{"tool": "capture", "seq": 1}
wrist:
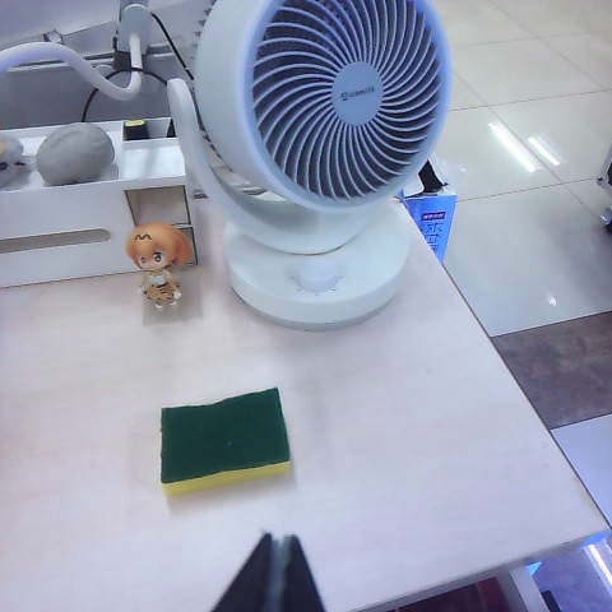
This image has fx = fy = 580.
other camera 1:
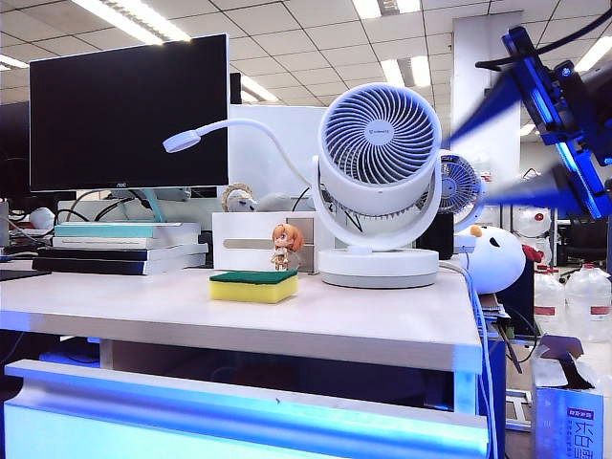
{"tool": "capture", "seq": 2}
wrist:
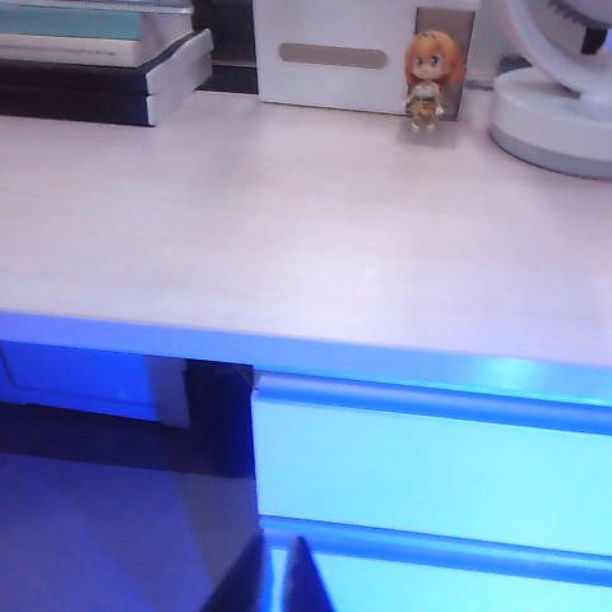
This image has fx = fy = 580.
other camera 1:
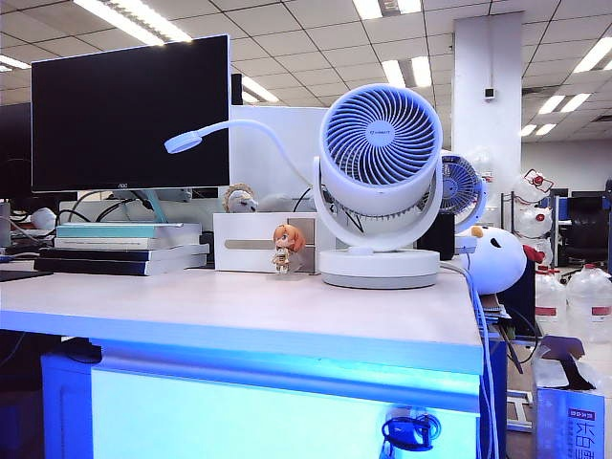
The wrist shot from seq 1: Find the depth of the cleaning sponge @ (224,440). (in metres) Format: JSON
{"result_m": 0.478}
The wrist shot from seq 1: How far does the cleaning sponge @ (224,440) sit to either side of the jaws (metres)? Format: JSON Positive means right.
{"right_m": -0.085}
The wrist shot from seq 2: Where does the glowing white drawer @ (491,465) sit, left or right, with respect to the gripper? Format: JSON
{"result": "right"}
